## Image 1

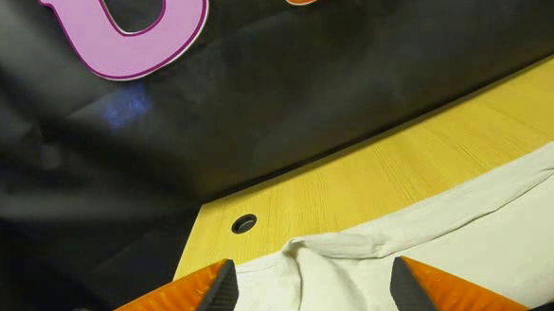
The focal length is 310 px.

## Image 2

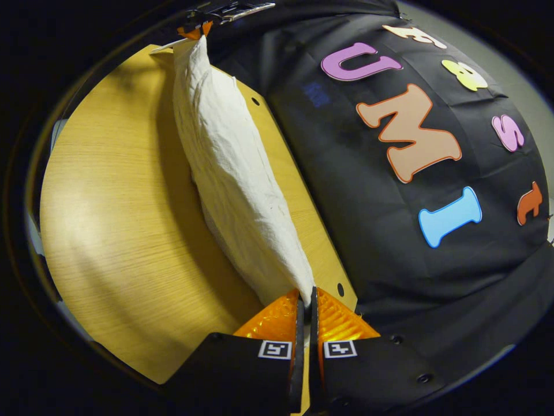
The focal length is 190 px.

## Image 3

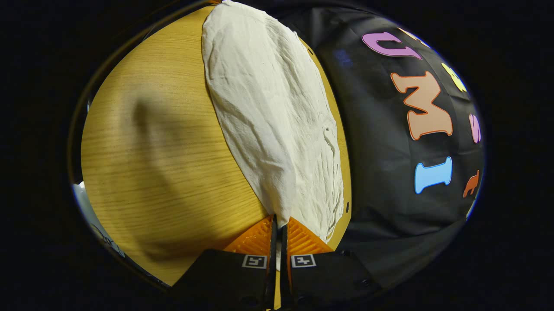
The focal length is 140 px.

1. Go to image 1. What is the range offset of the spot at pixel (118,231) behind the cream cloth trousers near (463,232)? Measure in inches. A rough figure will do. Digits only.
13
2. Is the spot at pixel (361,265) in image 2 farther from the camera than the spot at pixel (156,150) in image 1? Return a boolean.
True
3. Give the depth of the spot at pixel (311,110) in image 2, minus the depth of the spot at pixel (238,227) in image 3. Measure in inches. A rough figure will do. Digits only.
22
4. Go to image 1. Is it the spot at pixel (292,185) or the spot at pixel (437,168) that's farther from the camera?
spot at pixel (292,185)
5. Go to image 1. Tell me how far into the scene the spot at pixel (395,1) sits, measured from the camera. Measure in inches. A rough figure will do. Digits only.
17
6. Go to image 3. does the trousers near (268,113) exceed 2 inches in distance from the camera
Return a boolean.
True
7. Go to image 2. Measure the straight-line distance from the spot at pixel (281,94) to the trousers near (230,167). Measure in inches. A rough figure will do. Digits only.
29
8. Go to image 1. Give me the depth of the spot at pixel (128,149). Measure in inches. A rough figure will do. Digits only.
20
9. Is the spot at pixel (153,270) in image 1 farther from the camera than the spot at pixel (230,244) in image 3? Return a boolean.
True
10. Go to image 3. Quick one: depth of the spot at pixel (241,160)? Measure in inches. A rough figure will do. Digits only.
4
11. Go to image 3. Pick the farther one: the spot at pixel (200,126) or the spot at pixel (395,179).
spot at pixel (395,179)
